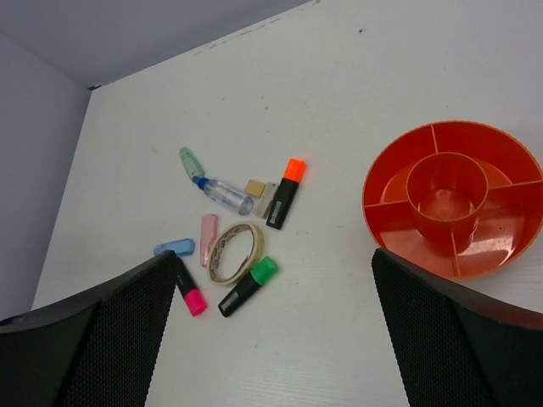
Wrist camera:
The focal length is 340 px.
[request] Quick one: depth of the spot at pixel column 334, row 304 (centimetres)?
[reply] That's 41.0 cm.
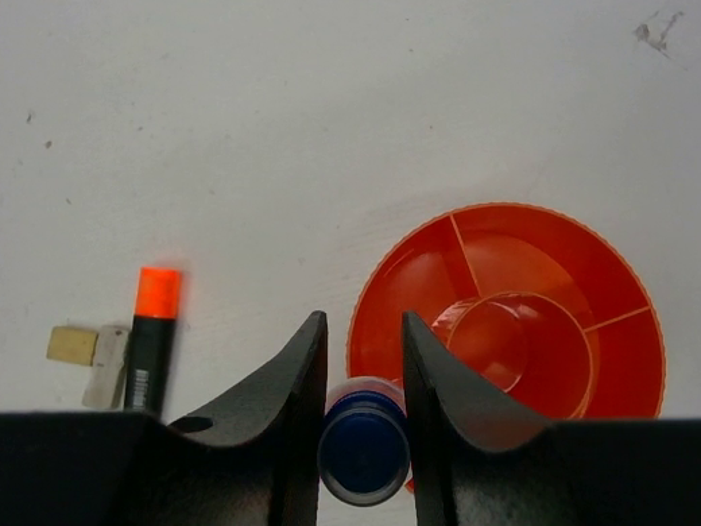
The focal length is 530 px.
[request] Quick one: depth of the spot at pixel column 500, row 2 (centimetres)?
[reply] That's 36.3 cm.
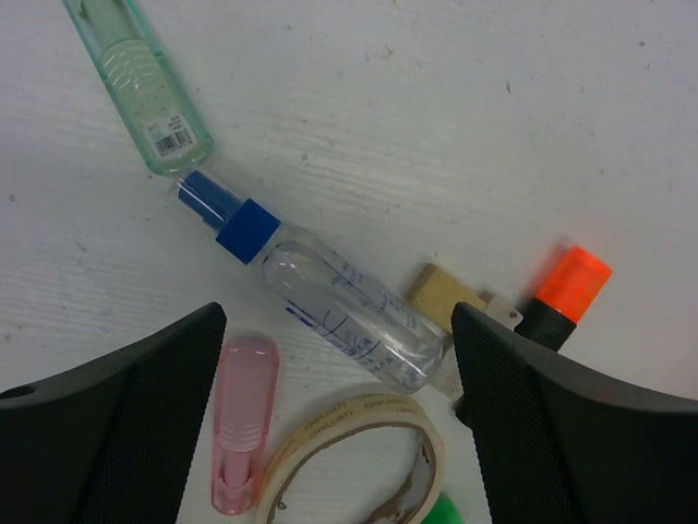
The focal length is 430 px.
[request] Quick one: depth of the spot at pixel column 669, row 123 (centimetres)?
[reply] That's 21.7 cm.
